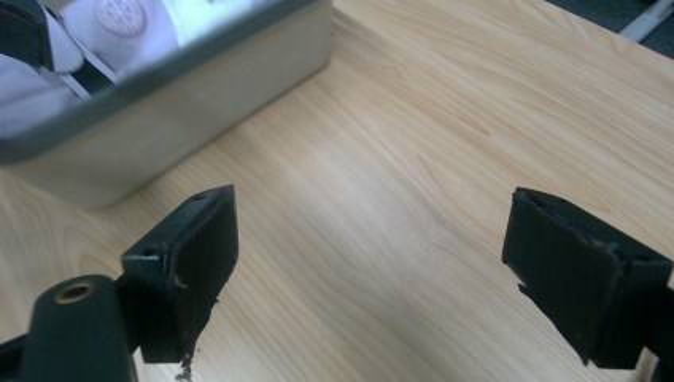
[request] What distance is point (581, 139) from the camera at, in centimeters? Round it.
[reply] 27 centimeters.
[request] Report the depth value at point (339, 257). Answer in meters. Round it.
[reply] 0.23 meters.
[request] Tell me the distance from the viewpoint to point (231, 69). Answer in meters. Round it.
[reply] 0.23 meters.
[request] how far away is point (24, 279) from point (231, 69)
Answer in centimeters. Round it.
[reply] 19 centimeters.
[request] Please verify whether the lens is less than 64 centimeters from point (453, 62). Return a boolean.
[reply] True
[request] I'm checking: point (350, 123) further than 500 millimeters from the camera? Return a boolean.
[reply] False
